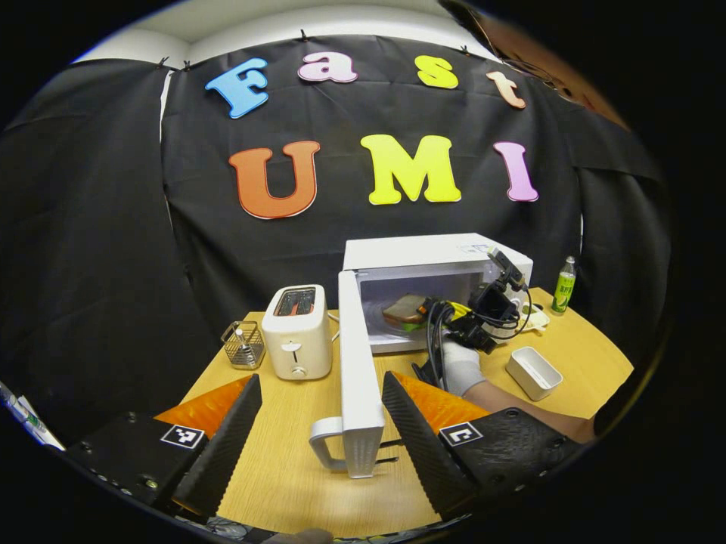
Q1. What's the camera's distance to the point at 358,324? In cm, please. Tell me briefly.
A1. In camera coordinates, the point at 358,324 has a depth of 26.1 cm.

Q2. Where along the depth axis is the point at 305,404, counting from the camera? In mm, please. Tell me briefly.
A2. The point at 305,404 lies at roughly 377 mm from the camera.

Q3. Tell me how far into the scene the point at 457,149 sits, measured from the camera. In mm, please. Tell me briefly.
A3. Looking through the camera, the point at 457,149 is about 749 mm away.

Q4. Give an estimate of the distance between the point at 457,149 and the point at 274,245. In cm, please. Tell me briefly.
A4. A string stretched from the point at 457,149 to the point at 274,245 would measure 77.8 cm.

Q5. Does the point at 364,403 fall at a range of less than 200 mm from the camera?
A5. Yes

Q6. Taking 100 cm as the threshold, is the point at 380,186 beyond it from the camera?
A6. No

